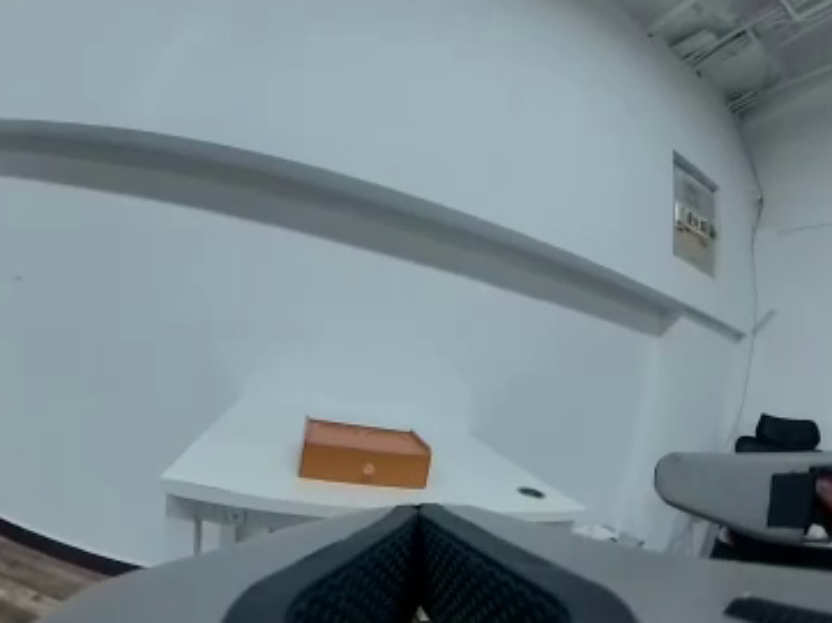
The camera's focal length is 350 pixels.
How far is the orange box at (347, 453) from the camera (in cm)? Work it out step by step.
Real size ≈ 23.6 cm
Endpoints: (303, 448), (429, 463)
Size in the image = √((429 - 303)² + (463 - 448)²) = 127 px
Depth = focal length × real size / size in the image = 350 × 23.6 / 127 = 65.0 cm
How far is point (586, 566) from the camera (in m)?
0.062
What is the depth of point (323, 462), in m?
0.589
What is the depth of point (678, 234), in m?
1.443
